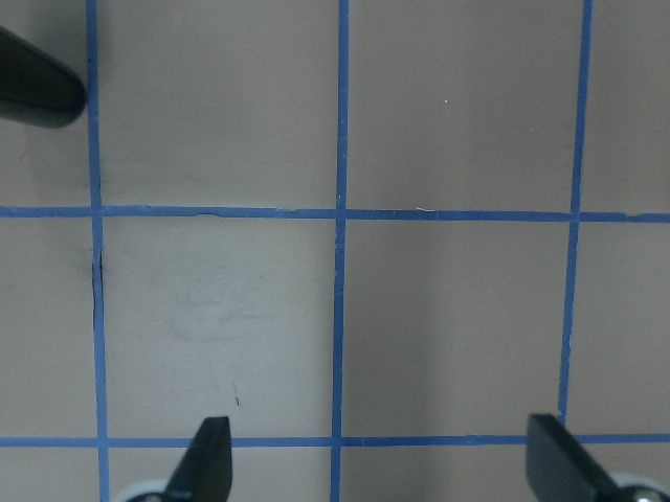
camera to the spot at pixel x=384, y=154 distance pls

about 48.3 centimetres

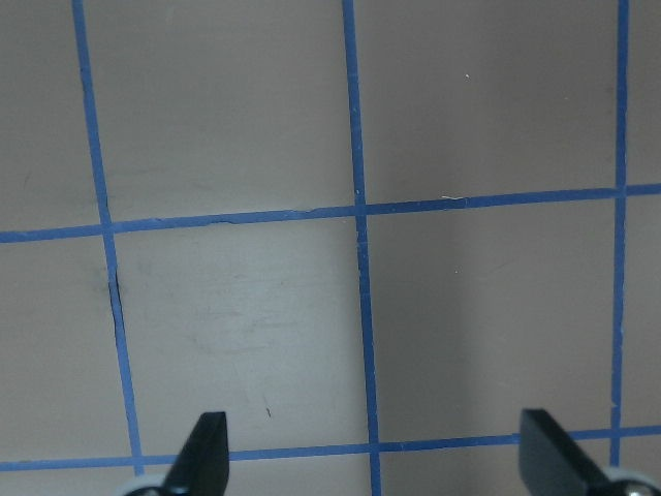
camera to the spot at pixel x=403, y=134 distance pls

about 43.6 centimetres

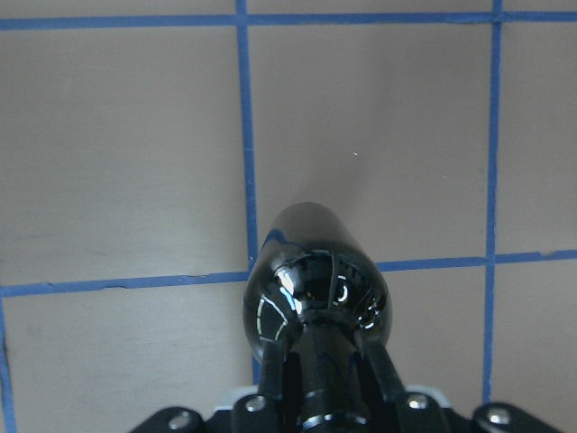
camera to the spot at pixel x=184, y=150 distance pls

about 38.8 centimetres

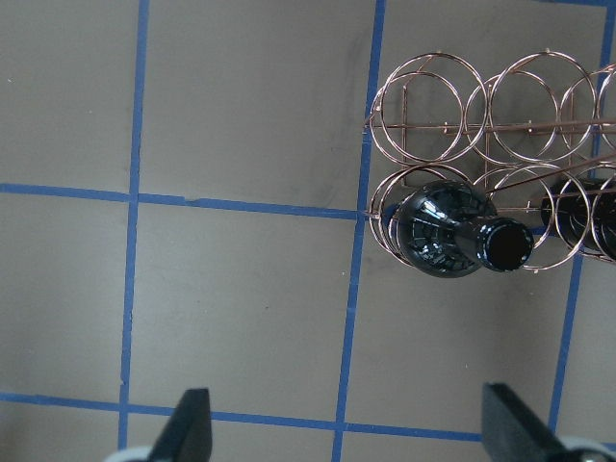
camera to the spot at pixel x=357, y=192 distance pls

about 47.6 centimetres

